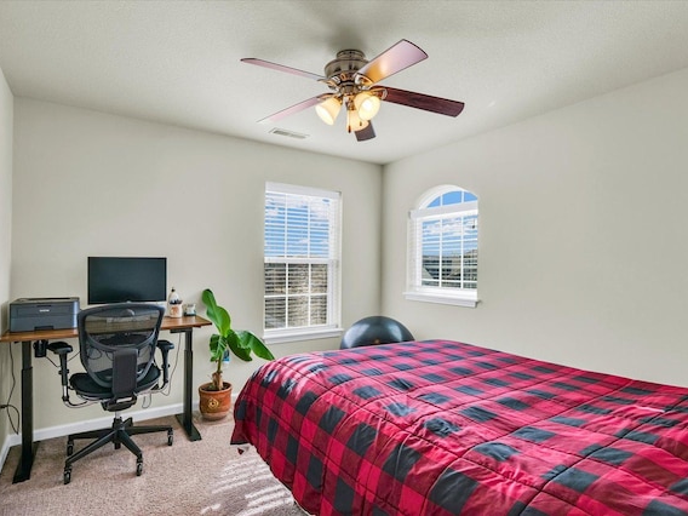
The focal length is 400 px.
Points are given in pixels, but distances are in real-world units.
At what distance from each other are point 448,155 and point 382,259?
1499 millimetres

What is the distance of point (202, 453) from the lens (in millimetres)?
2852

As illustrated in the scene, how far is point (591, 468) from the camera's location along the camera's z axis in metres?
1.13

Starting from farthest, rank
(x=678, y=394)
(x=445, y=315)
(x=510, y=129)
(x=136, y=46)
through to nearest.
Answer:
(x=445, y=315) > (x=510, y=129) > (x=136, y=46) > (x=678, y=394)

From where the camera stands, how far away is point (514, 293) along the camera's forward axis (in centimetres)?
349

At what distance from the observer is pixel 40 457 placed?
2777 millimetres

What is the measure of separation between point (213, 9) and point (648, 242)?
2930 mm

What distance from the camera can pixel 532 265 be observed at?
3351mm

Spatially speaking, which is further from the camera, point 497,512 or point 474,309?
point 474,309

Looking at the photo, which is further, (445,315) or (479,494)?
(445,315)

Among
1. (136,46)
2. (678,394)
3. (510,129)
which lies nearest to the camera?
(678,394)

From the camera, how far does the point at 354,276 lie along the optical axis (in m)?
4.77

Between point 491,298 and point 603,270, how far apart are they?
97 centimetres

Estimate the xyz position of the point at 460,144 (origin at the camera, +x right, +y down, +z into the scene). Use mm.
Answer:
(1145, -1110, 3966)

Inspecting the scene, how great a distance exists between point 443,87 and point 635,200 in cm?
149

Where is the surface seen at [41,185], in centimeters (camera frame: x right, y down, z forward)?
(-231, -55, 308)

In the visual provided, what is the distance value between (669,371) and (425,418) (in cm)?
203

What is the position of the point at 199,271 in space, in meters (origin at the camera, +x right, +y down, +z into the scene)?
(-1.34, 0.13, 3.73)

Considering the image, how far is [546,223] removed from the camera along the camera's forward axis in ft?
10.7

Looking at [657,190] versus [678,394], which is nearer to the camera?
[678,394]

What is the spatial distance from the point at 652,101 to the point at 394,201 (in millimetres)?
2612

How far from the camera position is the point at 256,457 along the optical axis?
2809 mm

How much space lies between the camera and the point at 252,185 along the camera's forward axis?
4049mm
